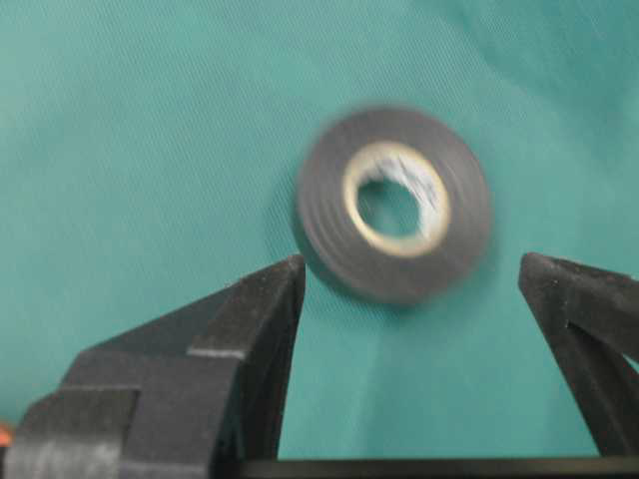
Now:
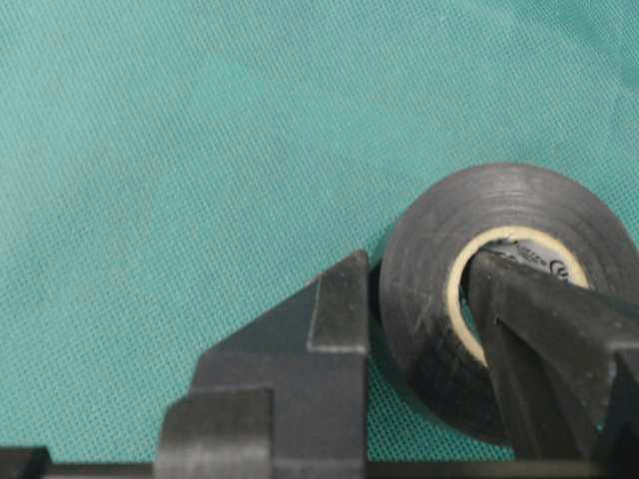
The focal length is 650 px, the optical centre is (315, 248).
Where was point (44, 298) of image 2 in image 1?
[60, 167]
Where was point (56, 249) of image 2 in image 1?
[73, 135]
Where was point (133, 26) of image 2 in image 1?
out of view
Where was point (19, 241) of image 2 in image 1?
[47, 126]
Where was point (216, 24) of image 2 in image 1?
out of view
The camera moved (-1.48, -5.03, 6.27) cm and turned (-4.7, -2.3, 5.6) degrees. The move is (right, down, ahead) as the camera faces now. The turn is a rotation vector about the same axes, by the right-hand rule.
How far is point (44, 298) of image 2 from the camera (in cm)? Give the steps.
Same point in image 1: (60, 167)
Lens distortion: small
Corrected for the turn = (60, 167) rotated by (4.7, 2.3, -5.6) degrees = (78, 138)
Shift in y = 138 − 298 = -160 px
Pixels from centre = 138 − 248 = -110 px
Depth = (focal length × move down − pixels from centre × move ahead) / shift = (650 × (-5.03) − (-110) × 6.27) / (-160) = (-3269.5 − (-689.7)) / (-160) = -2579.8 / (-160) = 16.1 cm
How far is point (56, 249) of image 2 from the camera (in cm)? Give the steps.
Same point in image 1: (73, 135)
Lens distortion: small
Corrected for the turn = (73, 135) rotated by (4.7, 2.3, -5.6) degrees = (86, 104)
Shift in y = 104 − 249 = -145 px
Pixels from centre = 104 − 248 = -144 px
Depth = (focal length × move down − pixels from centre × move ahead) / shift = (650 × (-5.03) − (-144) × 6.27) / (-145) = (-3269.5 − (-902.88)) / (-145) = -2366.62 / (-145) = 16.3 cm
